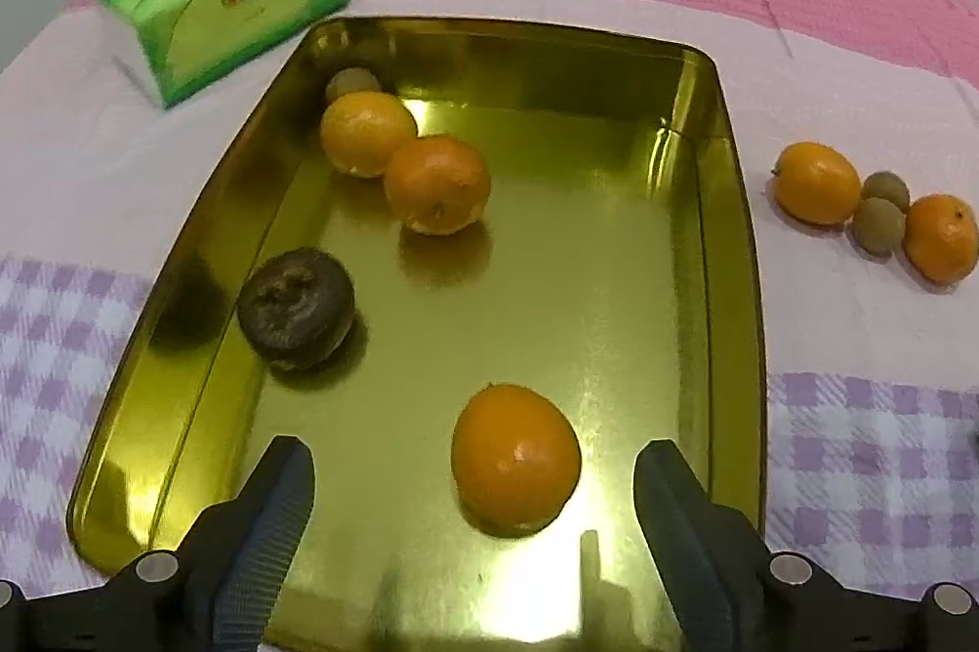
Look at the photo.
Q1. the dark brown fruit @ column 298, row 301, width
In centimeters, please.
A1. 4.0 cm

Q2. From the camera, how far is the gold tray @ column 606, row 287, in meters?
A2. 0.218 m

